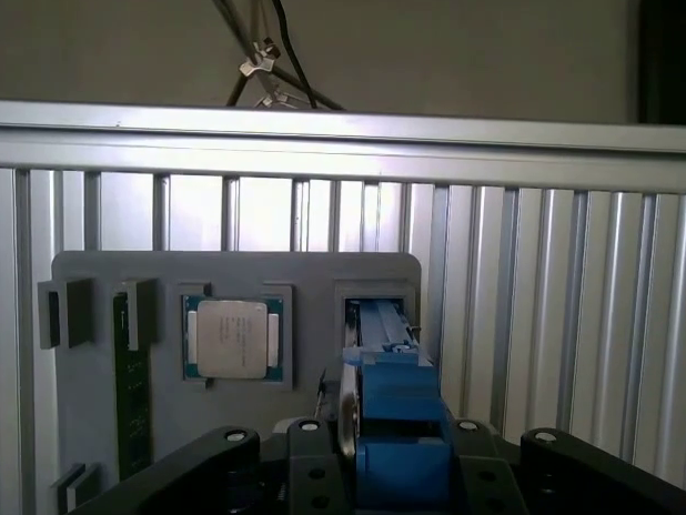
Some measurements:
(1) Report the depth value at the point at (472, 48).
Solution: That's 1.070 m.
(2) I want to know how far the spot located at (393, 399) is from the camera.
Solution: Roughly 0.115 m.
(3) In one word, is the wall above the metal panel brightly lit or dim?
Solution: Dim
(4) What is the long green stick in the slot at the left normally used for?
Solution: Computer memory
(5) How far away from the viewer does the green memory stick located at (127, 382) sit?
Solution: Close to 0.226 m.
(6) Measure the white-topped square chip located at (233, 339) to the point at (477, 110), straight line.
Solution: ~1.001 m
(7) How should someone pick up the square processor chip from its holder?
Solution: Hold it by its edges and avoid touching the contacts underneath.
